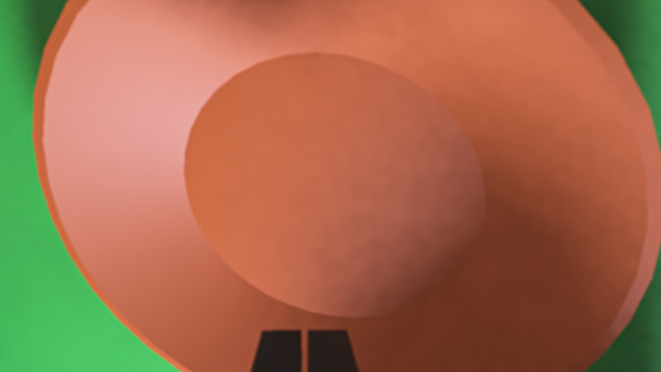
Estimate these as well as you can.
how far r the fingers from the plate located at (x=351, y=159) roughly 0.051 m
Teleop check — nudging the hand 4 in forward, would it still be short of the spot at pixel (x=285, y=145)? no
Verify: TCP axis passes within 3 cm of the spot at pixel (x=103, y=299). no
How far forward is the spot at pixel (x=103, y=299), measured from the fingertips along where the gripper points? roughly 0.043 m
